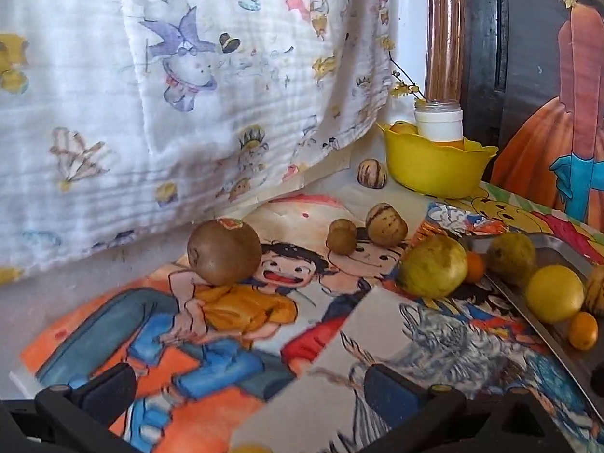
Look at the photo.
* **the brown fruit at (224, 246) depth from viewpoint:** 27.4 cm
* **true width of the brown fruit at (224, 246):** 6.1 cm
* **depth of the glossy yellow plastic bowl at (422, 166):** 48.6 cm
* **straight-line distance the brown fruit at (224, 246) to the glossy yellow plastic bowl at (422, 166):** 38.5 cm
